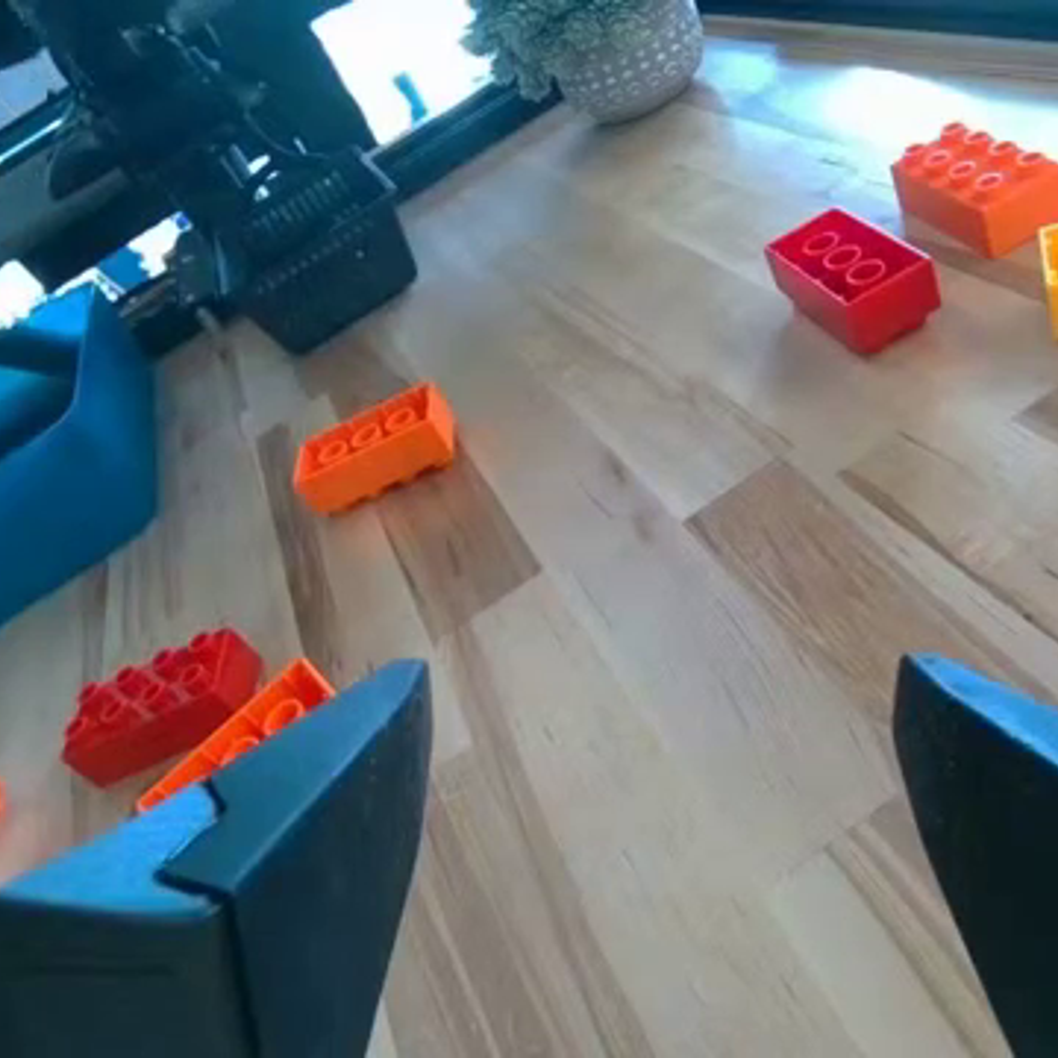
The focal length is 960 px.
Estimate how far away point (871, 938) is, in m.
0.189
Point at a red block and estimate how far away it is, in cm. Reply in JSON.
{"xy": [148, 715], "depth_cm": 31.3}
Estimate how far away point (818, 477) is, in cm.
29.0
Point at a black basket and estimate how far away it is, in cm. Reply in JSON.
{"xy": [339, 265], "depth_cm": 51.9}
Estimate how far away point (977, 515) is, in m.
0.254
